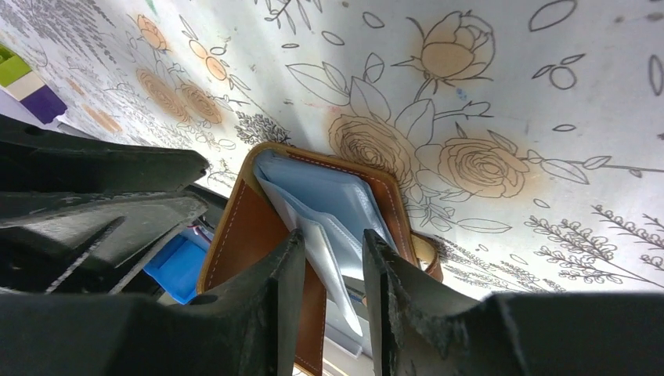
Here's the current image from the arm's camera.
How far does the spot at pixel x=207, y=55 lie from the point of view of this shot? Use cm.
14.2 cm.
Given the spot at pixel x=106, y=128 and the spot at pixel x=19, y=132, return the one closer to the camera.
The spot at pixel x=19, y=132.
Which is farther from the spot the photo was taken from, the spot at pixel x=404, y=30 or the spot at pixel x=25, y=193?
The spot at pixel x=25, y=193.
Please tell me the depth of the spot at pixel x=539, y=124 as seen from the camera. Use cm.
8.2 cm.
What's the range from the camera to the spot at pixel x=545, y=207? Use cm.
10.1 cm.
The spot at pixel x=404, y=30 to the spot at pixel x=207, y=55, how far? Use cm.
9.4 cm.
